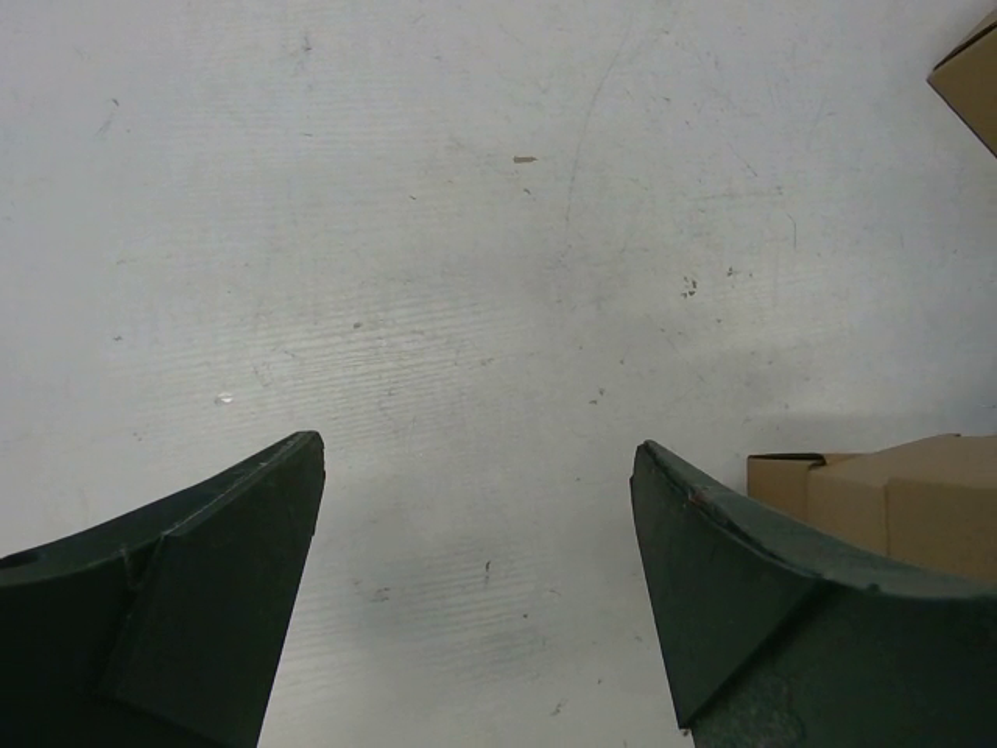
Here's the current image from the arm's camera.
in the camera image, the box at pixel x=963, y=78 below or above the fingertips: above
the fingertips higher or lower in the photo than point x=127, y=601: higher
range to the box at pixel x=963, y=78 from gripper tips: 0.39m
